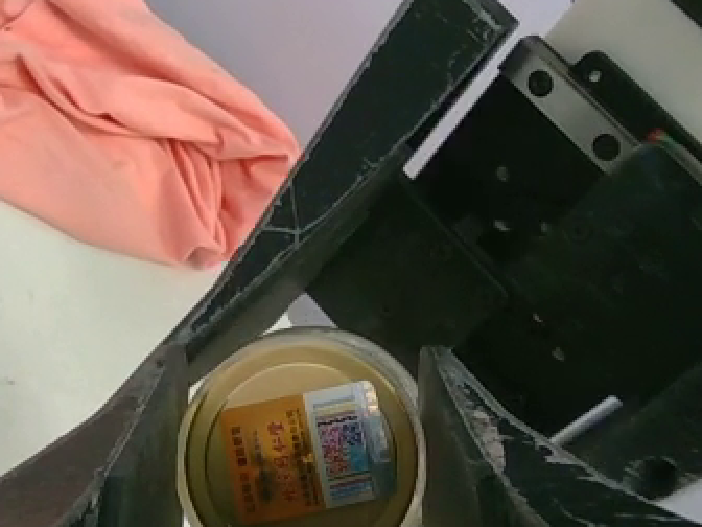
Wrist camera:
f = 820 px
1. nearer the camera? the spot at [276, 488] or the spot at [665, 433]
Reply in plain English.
Of the two, the spot at [276, 488] and the spot at [665, 433], the one nearest the camera is the spot at [276, 488].
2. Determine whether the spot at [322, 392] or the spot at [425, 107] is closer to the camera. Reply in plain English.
Of the two, the spot at [322, 392] and the spot at [425, 107], the one nearest the camera is the spot at [322, 392].
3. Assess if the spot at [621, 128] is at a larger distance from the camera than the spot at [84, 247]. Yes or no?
no
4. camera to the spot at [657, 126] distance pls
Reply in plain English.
From where the picture was taken, the spot at [657, 126] is about 172 mm away.
